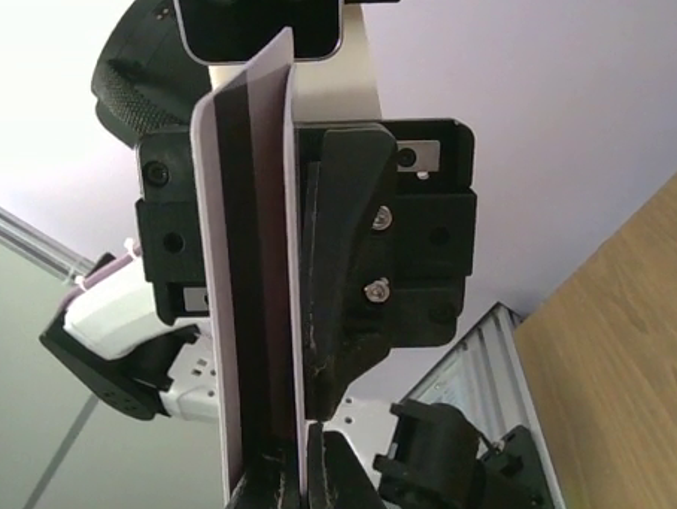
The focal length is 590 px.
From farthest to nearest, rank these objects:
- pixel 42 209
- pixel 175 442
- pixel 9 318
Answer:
pixel 175 442, pixel 9 318, pixel 42 209

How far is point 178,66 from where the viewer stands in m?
0.225

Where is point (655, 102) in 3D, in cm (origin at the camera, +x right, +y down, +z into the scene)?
(33.0, -15.9, 62.8)

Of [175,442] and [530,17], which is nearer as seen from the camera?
[530,17]

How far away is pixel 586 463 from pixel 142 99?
17.81 inches

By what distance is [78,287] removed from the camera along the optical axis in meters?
0.440

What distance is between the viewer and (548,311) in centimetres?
67.3

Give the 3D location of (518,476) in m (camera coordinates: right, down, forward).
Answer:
(0.166, 0.206, 0.546)

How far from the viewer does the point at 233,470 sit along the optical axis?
7.8 centimetres

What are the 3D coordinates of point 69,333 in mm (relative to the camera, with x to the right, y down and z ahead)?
(-211, 62, 442)

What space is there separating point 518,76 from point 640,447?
14.94 inches

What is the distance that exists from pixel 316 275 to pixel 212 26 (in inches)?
2.99

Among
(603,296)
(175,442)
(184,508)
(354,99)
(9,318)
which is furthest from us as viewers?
(184,508)

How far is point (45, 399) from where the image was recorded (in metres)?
0.880

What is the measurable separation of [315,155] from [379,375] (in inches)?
28.13

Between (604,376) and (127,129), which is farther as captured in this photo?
(604,376)

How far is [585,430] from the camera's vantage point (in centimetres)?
51.5

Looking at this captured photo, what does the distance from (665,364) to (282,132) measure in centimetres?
49.1

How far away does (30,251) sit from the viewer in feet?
2.468

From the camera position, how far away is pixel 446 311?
0.178 meters

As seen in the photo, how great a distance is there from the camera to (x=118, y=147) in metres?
0.685

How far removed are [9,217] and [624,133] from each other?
749 millimetres

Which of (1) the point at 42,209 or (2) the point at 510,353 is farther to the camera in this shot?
(1) the point at 42,209
